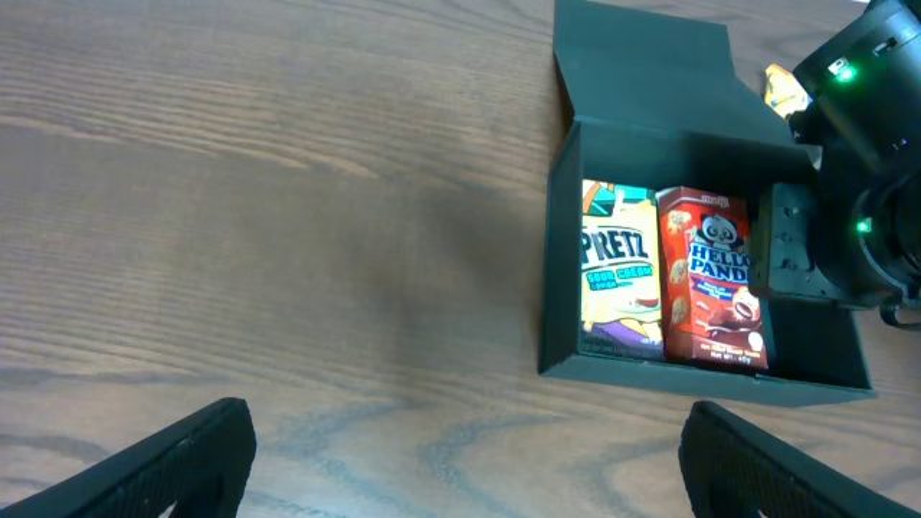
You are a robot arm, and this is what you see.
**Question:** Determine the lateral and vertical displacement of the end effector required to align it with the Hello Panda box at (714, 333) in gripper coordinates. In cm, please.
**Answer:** It's 17.6 centimeters to the right and 11.8 centimeters down.

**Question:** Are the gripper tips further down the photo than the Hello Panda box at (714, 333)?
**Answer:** Yes.

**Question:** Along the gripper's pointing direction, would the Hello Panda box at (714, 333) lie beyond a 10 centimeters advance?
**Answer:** Yes

